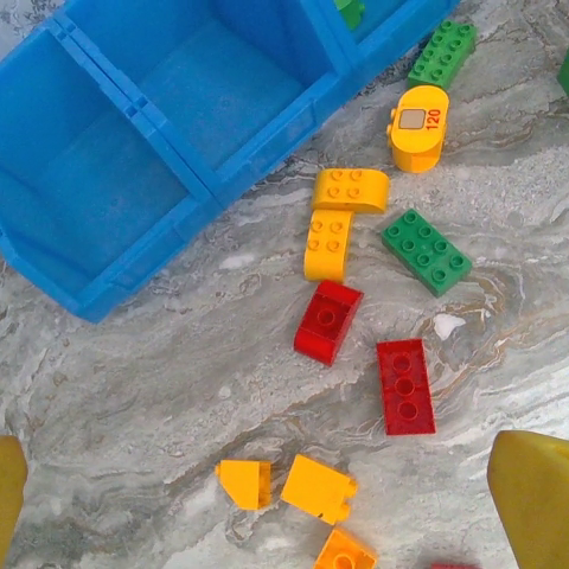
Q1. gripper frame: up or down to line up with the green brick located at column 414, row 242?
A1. Down

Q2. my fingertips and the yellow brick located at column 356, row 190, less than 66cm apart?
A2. Yes

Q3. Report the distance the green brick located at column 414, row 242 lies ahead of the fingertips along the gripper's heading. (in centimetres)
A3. 26.1cm

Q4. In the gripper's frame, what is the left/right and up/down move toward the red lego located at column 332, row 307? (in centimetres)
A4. 6.0cm to the right; 9.7cm down

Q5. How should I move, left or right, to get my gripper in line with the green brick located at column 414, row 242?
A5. Right

